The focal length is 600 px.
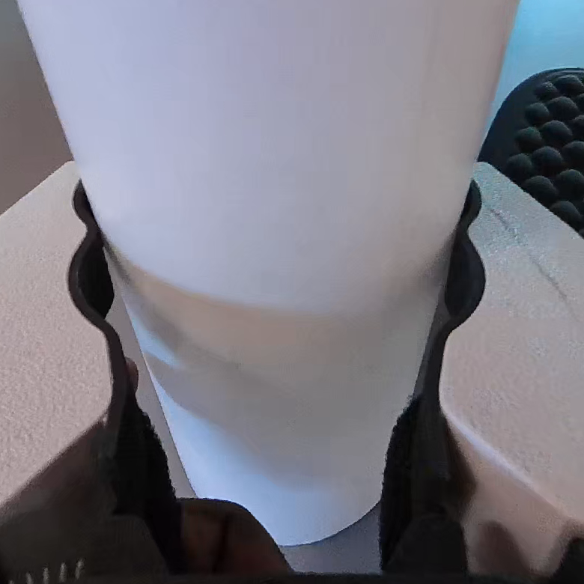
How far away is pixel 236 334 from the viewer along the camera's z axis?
10.1 centimetres

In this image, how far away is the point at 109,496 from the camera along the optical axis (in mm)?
76

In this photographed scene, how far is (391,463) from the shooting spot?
186mm

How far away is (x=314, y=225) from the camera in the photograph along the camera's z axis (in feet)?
0.26

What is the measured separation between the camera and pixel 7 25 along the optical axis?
38.4 centimetres
